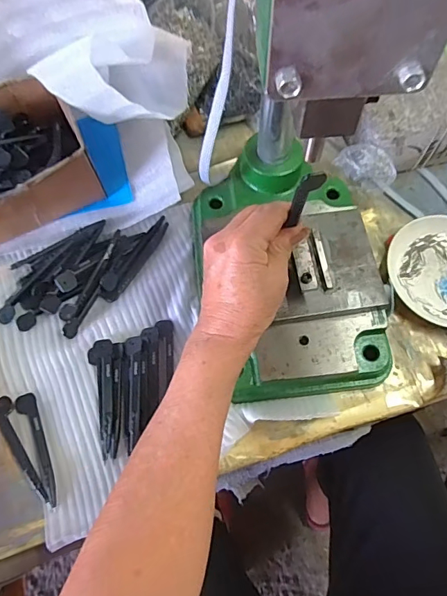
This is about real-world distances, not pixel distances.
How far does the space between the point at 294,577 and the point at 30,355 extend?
65.3 cm

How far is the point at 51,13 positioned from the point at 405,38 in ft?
1.110

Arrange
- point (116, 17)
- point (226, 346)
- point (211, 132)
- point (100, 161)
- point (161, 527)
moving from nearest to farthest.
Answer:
point (161, 527)
point (226, 346)
point (211, 132)
point (116, 17)
point (100, 161)

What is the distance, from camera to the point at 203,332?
319mm

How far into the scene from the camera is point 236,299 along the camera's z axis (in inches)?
12.27

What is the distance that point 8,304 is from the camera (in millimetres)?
437

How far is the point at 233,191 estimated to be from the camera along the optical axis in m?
0.455

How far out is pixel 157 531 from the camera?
25.6 cm

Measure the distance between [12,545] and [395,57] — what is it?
0.413 metres

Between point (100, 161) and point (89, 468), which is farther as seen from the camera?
point (100, 161)

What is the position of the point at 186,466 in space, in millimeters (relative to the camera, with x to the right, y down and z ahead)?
(-22, 103, 277)

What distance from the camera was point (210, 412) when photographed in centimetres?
29.3

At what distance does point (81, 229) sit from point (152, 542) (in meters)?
0.301

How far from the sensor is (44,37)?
1.423 feet

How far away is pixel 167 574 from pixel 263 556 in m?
0.641

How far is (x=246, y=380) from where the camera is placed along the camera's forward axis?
392 mm

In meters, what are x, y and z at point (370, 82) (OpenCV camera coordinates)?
(0.067, -0.098, 0.205)

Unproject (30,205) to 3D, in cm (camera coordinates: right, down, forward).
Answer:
(-17.5, -8.4, 43.1)

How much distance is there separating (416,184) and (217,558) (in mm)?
442

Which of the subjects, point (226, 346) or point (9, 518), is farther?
point (9, 518)

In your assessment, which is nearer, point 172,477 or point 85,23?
point 172,477

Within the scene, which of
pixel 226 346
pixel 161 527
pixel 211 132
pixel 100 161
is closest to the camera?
pixel 161 527

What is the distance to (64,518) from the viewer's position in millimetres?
355
